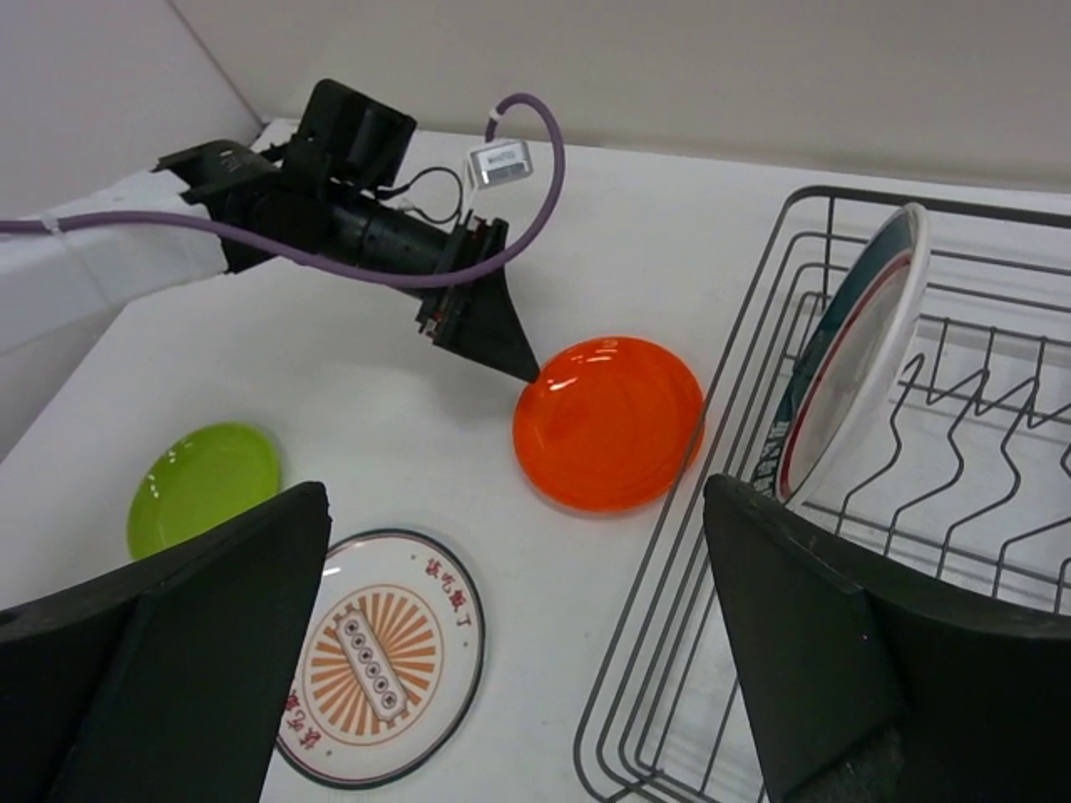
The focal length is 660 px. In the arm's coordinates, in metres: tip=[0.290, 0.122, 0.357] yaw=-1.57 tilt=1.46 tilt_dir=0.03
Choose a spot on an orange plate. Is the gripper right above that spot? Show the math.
Orange plate: at (604, 422)
Going straight down, the gripper lands at: (663, 712)
Gap right in the picture ≈ -0.022 m
Gap up in the picture ≈ 0.211 m
Picture right, in the arm's axes = (cos(yaw), sin(yaw)) = (cos(-1.57), sin(-1.57)) = (0.001, -1.000)
Picture up, in the arm's axes = (-sin(yaw), cos(yaw)) = (1.000, 0.001)
Move = gap right × picture right + gap up × picture up = -0.022 × (0.001, -1.000) + 0.211 × (1.000, 0.001) = (0.211, 0.022) m
Goal = tip + move = (0.290, 0.122) + (0.211, 0.022) = (0.501, 0.144) m
Length of the move = √(0.211² + 0.022²) = 0.212 m
Lined up (within 0.02 m)? 0.212 ≥ 0.02, so no
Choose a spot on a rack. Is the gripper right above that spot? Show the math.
Rack: at (954, 489)
Going straight down, the gripper lands at: (663, 712)
Gap right in the picture ≈ 0.208 m
Gap up in the picture ≈ 0.125 m
Picture right, in the arm's axes = (cos(yaw), sin(yaw)) = (cos(-1.57), sin(-1.57)) = (0.001, -1.000)
Picture up, in the arm's axes = (-sin(yaw), cos(yaw)) = (1.000, 0.001)
Move = gap right × picture right + gap up × picture up = 0.208 × (0.001, -1.000) + 0.125 × (1.000, 0.001) = (0.125, -0.208) m
Goal = tip + move = (0.290, 0.122) + (0.125, -0.208) = (0.415, -0.086) m
Length of the move = √(0.125² + (-0.208)²) = 0.243 m
Lined up (within 0.02 m)? 0.243 ≥ 0.02, so no
